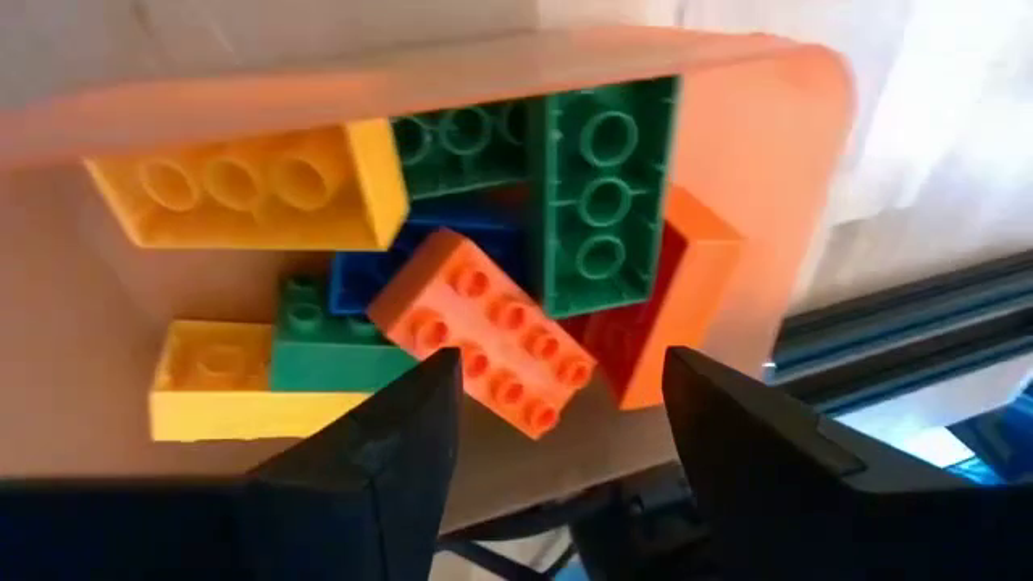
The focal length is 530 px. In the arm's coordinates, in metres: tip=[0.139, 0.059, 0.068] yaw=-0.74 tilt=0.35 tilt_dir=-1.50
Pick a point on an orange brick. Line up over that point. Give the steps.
Orange brick: at (449, 304)
Where the gripper would land: (517, 281)
Offset right in the picture ≈ -0.019 m
Offset up in the picture ≈ -0.001 m
Picture right, in the arm's axes = (cos(yaw), sin(yaw)) = (cos(-0.74), sin(-0.74)) = (0.738, -0.674)
Picture up, in the arm's axes = (-sin(yaw), cos(yaw)) = (0.674, 0.738)
Move = offset right · picture right + offset up · picture up = -0.019 · (0.738, -0.674) + (-0.001) · (0.674, 0.738) = (-0.015, 0.012) m
New position = tip + move = (0.139, 0.059) + (-0.015, 0.012) = (0.124, 0.071) m
Distance to move = √((-0.015)² + 0.012²) = 0.019 m
Lined up before moving (within 0.02 m)? 0.019 < 0.02, so yes
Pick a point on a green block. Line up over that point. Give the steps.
Green block: at (334, 355)
Where the gripper would land: (517, 281)
Offset right in the picture ≈ -0.050 m
Offset up in the picture ≈ -0.018 m
Picture right, in the arm's axes = (cos(yaw), sin(yaw)) = (cos(-0.74), sin(-0.74)) = (0.738, -0.674)
Picture up, in the arm's axes = (-sin(yaw), cos(yaw)) = (0.674, 0.738)
Move = offset right · picture right + offset up · picture up = -0.050 · (0.738, -0.674) + (-0.018) · (0.674, 0.738) = (-0.049, 0.020) m
New position = tip + move = (0.139, 0.059) + (-0.049, 0.020) = (0.090, 0.079) m
Distance to move = √((-0.049)² + 0.020²) = 0.053 m
Lined up before moving (within 0.02 m)? 0.053 ≥ 0.02, so no
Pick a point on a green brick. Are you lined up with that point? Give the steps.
Green brick: at (460, 144)
Where the gripper would land: (517, 281)
Offset right in the picture ≈ -0.013 m
Offset up in the picture ≈ 0.036 m
Picture right, in the arm's axes = (cos(yaw), sin(yaw)) = (cos(-0.74), sin(-0.74)) = (0.738, -0.674)
Picture up, in the arm's axes = (-sin(yaw), cos(yaw)) = (0.674, 0.738)
Move = offset right · picture right + offset up · picture up = -0.013 · (0.738, -0.674) + 0.036 · (0.674, 0.738) = (0.015, 0.035) m
New position = tip + move = (0.139, 0.059) + (0.015, 0.035) = (0.154, 0.094) m
Distance to move = √(0.015² + 0.035²) = 0.038 m
Lined up (within 0.02 m)? 0.038 ≥ 0.02, so no
